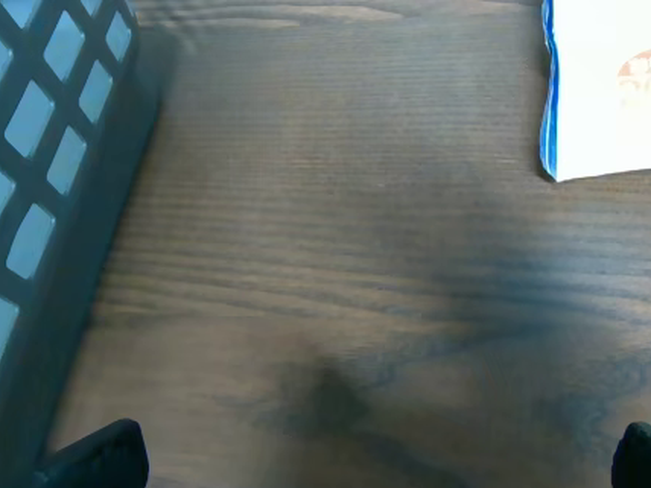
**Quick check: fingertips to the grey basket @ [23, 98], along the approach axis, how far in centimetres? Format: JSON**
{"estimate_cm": 10.1}

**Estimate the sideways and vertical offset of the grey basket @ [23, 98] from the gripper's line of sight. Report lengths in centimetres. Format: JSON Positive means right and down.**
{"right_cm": -11.7, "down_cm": -5.3}

